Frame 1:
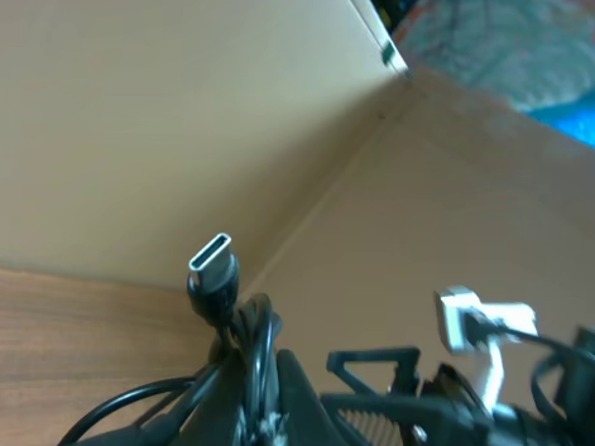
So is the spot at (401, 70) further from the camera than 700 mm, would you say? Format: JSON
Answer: {"answer": true}
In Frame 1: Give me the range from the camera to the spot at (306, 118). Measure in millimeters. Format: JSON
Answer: {"answer_mm": 908}
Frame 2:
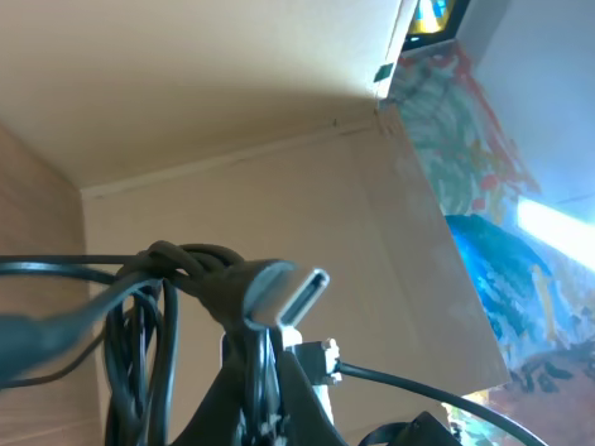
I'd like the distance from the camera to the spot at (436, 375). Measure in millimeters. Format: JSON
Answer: {"answer_mm": 794}
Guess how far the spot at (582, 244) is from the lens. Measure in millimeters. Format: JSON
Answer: {"answer_mm": 2321}
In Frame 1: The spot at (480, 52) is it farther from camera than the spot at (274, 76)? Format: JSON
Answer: {"answer": true}
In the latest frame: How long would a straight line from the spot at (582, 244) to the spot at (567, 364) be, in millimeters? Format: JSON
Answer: {"answer_mm": 643}
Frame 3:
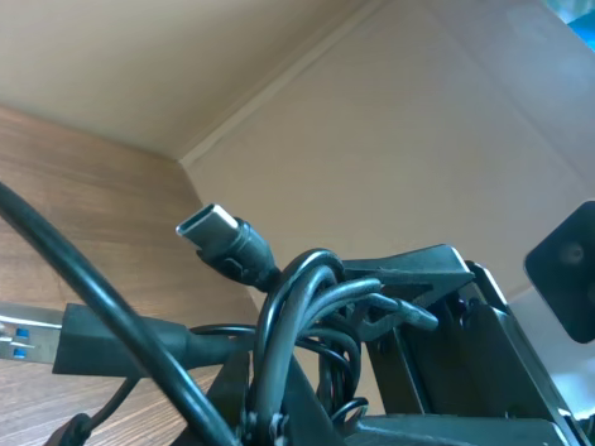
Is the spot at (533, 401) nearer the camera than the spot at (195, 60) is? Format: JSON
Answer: {"answer": true}
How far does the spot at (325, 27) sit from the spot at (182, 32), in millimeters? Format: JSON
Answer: {"answer_mm": 332}
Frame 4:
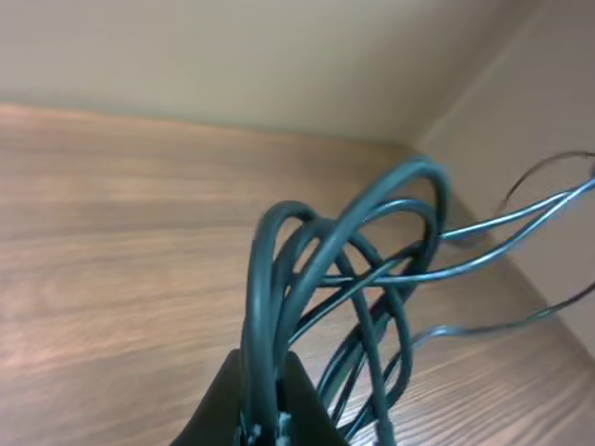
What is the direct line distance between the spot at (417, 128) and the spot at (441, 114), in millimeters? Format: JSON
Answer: {"answer_mm": 66}
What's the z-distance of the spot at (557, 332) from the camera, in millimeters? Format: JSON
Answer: {"answer_mm": 831}
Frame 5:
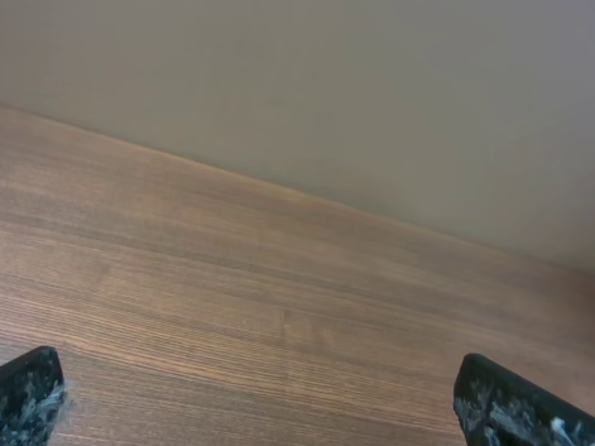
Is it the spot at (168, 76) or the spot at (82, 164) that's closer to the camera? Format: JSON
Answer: {"answer": "spot at (82, 164)"}
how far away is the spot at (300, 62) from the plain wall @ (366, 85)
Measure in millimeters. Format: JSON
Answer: {"answer_mm": 100}
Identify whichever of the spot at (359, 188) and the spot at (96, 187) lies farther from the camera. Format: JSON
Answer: {"answer": "spot at (359, 188)"}
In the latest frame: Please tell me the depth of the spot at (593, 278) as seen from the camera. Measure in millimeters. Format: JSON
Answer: {"answer_mm": 762}
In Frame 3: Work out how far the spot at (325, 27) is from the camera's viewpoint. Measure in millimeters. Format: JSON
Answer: {"answer_mm": 884}
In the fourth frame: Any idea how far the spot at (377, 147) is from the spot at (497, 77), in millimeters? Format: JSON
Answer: {"answer_mm": 304}
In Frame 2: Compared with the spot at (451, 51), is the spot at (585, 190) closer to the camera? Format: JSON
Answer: {"answer": true}
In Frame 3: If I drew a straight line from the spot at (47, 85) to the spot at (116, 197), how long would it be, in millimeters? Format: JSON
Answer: {"answer_mm": 215}
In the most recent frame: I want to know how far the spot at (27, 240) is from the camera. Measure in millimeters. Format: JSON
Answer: {"answer_mm": 341}
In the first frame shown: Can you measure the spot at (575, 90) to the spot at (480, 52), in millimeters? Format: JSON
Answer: {"answer_mm": 546}
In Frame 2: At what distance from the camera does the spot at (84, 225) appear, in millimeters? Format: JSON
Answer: {"answer_mm": 915}
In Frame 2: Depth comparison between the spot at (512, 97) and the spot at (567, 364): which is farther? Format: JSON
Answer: {"answer": "spot at (512, 97)"}
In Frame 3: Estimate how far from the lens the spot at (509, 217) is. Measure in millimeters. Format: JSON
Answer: {"answer_mm": 767}
